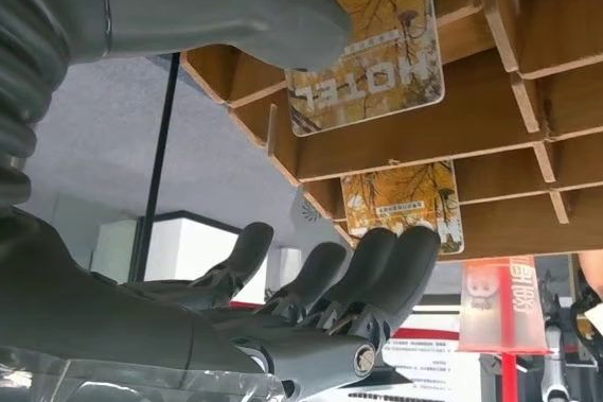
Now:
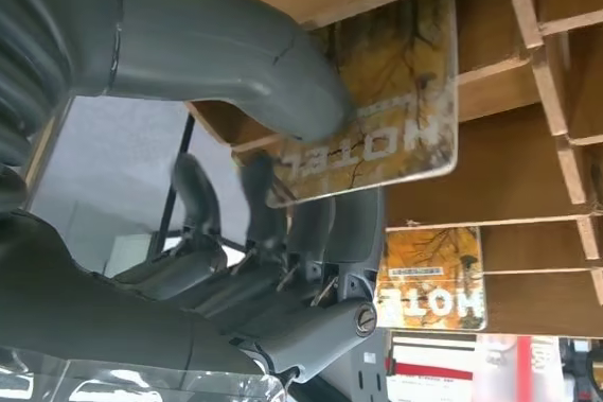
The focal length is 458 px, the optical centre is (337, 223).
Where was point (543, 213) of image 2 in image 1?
[505, 143]
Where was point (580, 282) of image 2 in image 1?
[542, 206]
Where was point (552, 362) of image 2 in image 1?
[532, 302]
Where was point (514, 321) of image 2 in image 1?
[488, 245]
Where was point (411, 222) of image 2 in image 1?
[392, 160]
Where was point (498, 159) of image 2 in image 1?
[465, 100]
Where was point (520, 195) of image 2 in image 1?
[485, 129]
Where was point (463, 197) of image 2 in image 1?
[437, 135]
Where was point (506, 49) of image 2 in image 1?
out of view
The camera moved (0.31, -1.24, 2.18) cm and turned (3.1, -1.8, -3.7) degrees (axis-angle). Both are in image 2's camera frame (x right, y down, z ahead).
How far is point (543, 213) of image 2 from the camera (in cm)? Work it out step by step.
Match in image 1: (505, 143)
Lens distortion: small
With the camera's turn undone = (505, 143) rotated by (-3.1, 1.8, 3.7) degrees = (524, 179)
Parallax in y = 179 - 213 = -34 px
Pixels from centre = 179 - 223 = -44 px
Depth = (focal length * move down - pixels from centre * move ahead) / parallax = (458 * (-1.24) - (-44) * 2.18) / (-34) = (-567.92 - (-95.92)) / (-34) = -472 / (-34) = 13.9 cm
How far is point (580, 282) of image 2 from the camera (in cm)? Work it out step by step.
Match in image 1: (542, 206)
Lens distortion: small
With the camera's turn undone = (542, 206) rotated by (-3.1, 1.8, 3.7) degrees = (559, 245)
Parallax in y = 245 - 282 = -37 px
Pixels from centre = 245 - 223 = 22 px
Depth = (focal length * move down - pixels from centre * move ahead) / parallax = (458 * (-1.24) - 22 * 2.18) / (-37) = (-567.92 - 47.96) / (-37) = -615.88 / (-37) = 16.6 cm
